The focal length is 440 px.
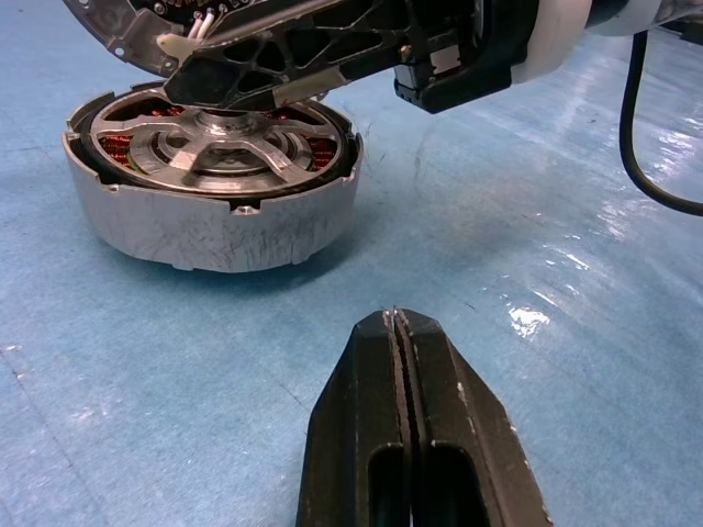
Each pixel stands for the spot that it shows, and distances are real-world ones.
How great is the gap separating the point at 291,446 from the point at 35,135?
186 mm

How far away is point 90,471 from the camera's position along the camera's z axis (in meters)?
0.096

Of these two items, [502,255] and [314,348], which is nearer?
[314,348]

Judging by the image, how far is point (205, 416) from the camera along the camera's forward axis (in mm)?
110

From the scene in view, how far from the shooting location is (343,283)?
156 millimetres

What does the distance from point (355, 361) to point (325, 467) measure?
0.76 inches

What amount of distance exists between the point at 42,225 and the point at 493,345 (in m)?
0.162

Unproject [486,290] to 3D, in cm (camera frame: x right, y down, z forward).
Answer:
(5.2, 0.9, 16.8)

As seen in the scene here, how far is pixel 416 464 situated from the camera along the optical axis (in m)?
0.063

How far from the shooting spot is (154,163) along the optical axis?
0.122m

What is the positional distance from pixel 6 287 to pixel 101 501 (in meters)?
0.076

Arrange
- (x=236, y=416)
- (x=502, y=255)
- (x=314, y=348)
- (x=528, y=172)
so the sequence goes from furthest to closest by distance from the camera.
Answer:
(x=528, y=172), (x=502, y=255), (x=314, y=348), (x=236, y=416)

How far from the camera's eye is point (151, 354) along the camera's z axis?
0.121 metres

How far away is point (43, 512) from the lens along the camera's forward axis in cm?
8.9

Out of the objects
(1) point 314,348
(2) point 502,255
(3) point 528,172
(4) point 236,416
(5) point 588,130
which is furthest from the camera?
(5) point 588,130

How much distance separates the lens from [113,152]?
4.87 inches

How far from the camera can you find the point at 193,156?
125mm

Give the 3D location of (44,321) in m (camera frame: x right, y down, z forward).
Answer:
(-0.088, 0.015, 0.122)

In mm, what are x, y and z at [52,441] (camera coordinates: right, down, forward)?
(-69, 40, 99)

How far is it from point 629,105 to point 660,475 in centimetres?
15.5

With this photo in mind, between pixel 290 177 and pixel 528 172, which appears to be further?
pixel 528 172

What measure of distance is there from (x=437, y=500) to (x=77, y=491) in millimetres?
79

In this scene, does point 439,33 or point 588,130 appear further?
point 588,130
